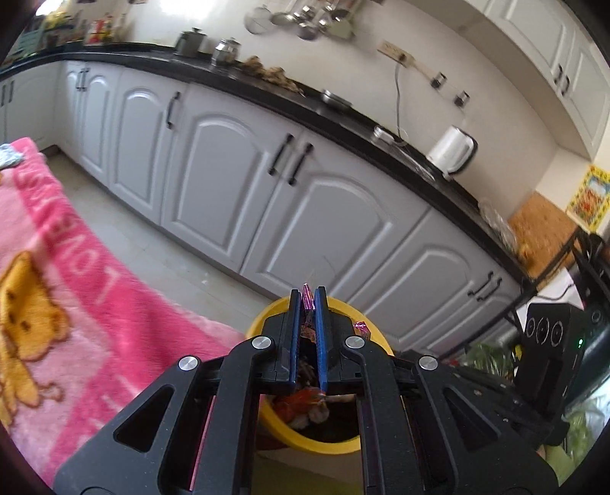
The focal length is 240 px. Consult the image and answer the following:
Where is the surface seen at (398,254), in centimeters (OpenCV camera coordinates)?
(28.3, 3.7, 67.1)

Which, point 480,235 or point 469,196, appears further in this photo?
point 469,196

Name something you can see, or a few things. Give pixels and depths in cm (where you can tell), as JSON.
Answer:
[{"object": "black countertop", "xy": [345, 118]}, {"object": "white kettle", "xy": [454, 150], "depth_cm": 76.7}, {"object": "pink blanket", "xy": [57, 286]}, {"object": "yellow bin", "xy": [268, 312]}]

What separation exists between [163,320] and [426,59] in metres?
1.27

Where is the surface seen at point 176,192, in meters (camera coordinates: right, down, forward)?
(-0.457, -0.179, 0.735)

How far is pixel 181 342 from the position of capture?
196mm

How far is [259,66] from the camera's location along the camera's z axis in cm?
79.0

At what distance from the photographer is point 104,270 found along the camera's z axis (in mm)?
196

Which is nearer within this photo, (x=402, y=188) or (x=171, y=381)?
(x=171, y=381)

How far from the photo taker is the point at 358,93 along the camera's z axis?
0.90 metres

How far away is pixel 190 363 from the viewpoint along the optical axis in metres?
0.07

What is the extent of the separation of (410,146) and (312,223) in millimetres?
654

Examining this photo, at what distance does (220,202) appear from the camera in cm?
71.8

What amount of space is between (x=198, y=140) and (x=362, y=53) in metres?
0.82

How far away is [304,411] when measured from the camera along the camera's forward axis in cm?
38.1

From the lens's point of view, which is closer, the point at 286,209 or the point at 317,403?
the point at 317,403

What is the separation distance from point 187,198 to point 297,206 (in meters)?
0.40

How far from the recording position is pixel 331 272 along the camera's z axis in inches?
30.16
